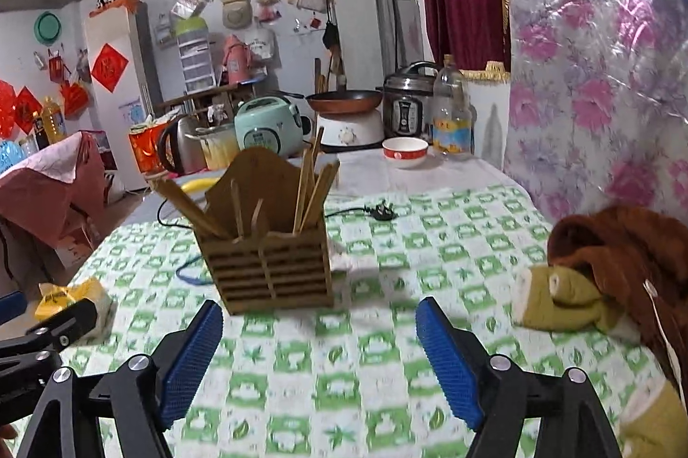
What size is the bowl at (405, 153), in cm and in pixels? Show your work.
Actual span: about 10.9 cm
Opposite edges: (383, 152), (427, 152)
Span in the image = 427 - 383 = 44 px
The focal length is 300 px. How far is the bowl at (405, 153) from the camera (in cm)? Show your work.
Distance = focal length * actual span / span in the image = 300 * 10.9 / 44 = 74.3 cm
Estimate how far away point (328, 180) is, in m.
0.248
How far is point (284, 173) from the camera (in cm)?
33.3
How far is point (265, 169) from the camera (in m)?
0.331
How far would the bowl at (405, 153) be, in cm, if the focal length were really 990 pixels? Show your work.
Distance = focal length * actual span / span in the image = 990 * 10.9 / 44 = 245.2 cm
